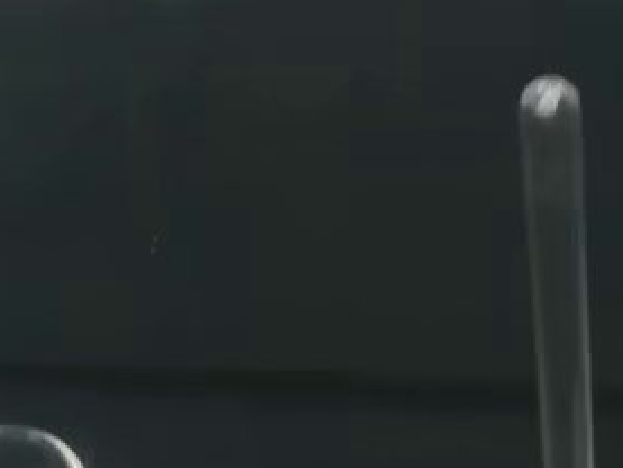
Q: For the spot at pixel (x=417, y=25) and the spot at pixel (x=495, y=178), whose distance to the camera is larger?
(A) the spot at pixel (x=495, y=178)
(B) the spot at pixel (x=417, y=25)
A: (B)
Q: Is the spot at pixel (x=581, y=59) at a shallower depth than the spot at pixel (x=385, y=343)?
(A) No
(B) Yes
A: (A)
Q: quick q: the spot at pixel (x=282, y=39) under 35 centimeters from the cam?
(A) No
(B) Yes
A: (A)
